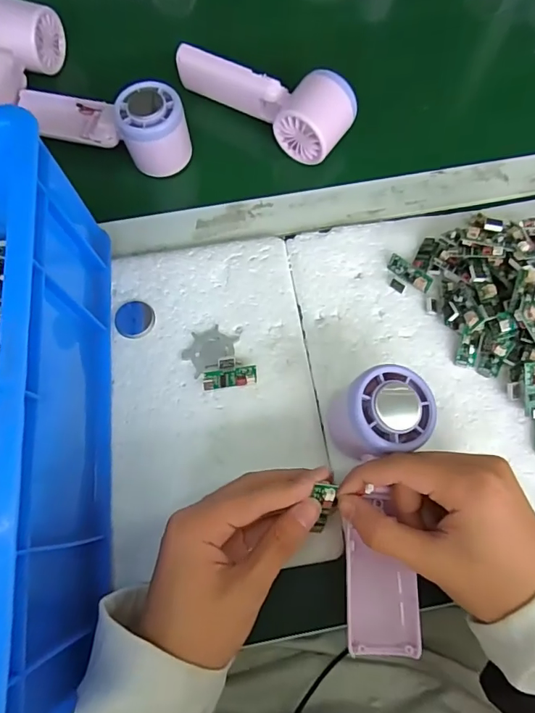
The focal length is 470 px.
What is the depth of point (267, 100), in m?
0.394
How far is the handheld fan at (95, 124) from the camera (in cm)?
40.9
